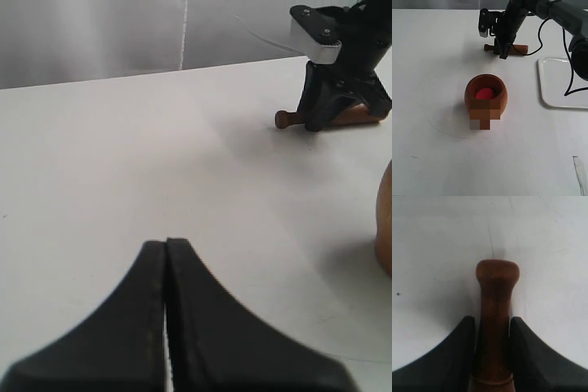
What advance is still needed to bring the fingertips level with the pestle at pixel (358, 117)?
[A] 80.2 cm [B] 17.9 cm [C] 169.6 cm [D] 37.9 cm
D
Relative to my fingertips, how far to the side is the pestle at pixel (358, 117)?
[A] left by 23.5 cm [B] right by 23.5 cm
B
